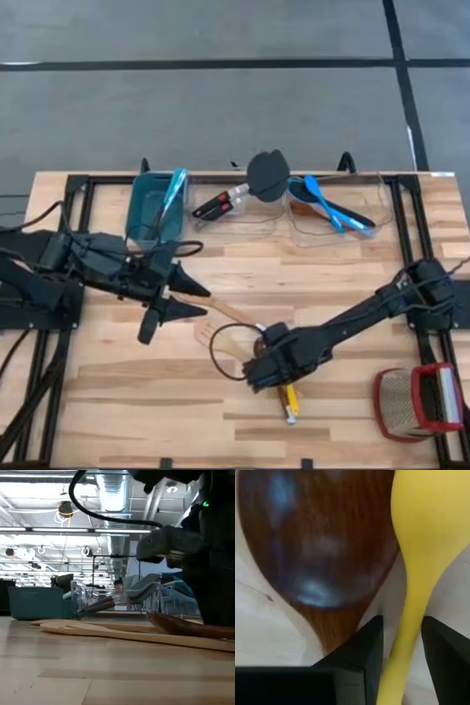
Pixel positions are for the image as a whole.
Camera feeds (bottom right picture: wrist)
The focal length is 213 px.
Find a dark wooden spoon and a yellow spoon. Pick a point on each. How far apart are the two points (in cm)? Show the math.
Dark wooden spoon: at (315, 542), depth ≈ 9.4 cm
Yellow spoon: at (437, 516), depth ≈ 8.4 cm
Gap across the image ≈ 5.2 cm
Depth gap = 9.4 - 8.4 = 1.0 cm
Distance = √(gap across the image² + depth gap²) = √(5.2² + 1.0²) = 5.3 cm
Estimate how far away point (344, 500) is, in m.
0.089
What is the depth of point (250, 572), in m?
0.101
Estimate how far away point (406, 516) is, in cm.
8.5
